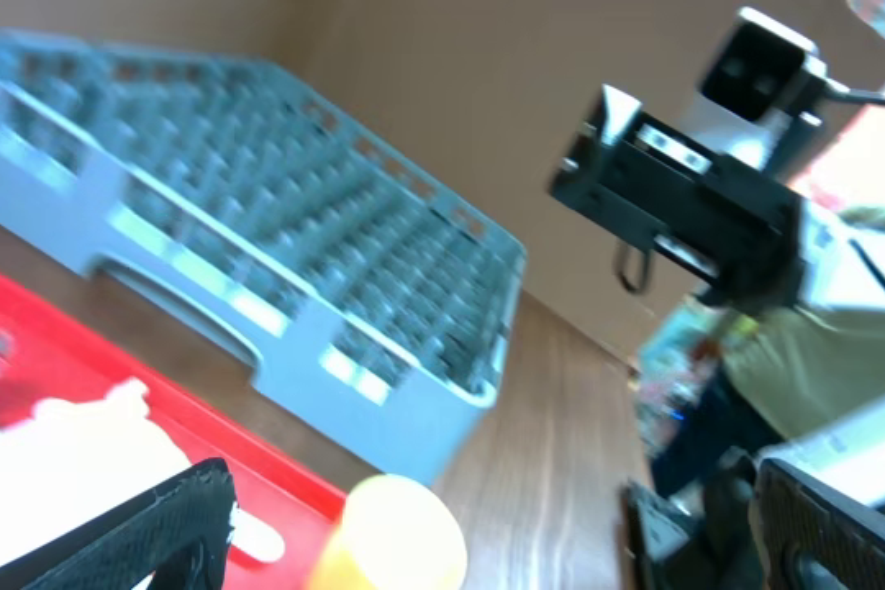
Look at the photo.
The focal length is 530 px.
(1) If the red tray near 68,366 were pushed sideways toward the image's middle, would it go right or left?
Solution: right
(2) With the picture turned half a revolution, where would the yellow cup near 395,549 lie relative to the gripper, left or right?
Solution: right
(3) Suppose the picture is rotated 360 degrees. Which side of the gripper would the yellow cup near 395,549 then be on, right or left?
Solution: left
